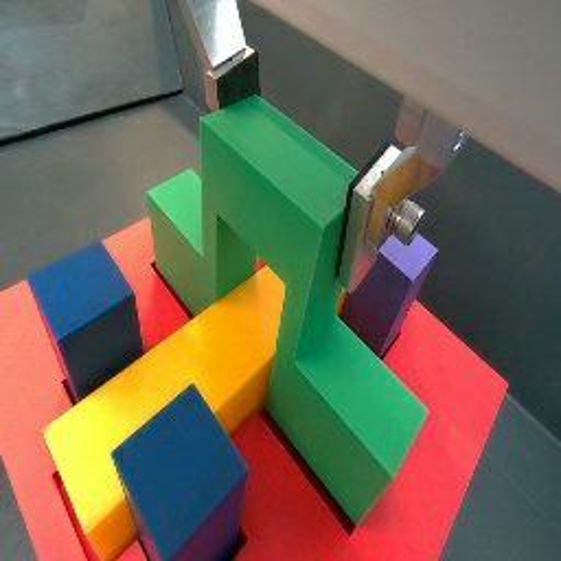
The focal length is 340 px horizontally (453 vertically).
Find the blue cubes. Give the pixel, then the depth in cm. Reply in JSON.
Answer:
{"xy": [88, 318], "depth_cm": 12.5}

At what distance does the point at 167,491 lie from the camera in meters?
0.098

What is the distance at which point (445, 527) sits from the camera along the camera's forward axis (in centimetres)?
16.0

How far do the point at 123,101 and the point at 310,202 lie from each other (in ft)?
1.306

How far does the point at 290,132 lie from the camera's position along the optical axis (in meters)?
0.127

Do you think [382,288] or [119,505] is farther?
[382,288]

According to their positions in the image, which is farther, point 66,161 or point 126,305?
point 66,161

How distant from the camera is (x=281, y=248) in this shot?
0.388 ft

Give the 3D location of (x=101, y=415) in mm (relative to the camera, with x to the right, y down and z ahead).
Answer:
(-68, 40, 133)

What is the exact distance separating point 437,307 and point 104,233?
0.301 m

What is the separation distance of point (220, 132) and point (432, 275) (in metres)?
0.243

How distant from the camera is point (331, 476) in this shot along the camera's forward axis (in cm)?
14.7

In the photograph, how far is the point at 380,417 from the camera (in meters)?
0.128

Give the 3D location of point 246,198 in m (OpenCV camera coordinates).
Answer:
(-0.010, -0.022, 0.122)

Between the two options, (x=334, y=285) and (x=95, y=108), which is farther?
(x=95, y=108)

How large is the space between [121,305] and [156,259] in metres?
0.081

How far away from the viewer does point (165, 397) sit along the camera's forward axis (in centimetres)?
14.2

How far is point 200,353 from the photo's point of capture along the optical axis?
0.156m
